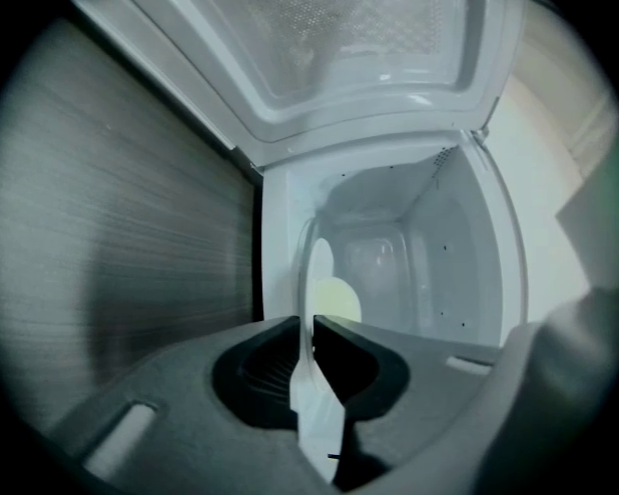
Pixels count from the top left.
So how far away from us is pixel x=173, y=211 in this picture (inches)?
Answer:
Looks like 3.0 inches.
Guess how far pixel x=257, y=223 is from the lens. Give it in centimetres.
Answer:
Estimated at 16.1 centimetres.
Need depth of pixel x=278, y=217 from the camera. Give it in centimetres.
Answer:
Close to 13.8 centimetres.
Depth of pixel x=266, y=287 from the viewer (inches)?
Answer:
5.0 inches from the camera.
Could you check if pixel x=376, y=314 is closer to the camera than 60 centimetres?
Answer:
Yes.
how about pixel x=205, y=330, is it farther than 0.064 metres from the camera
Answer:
Yes.
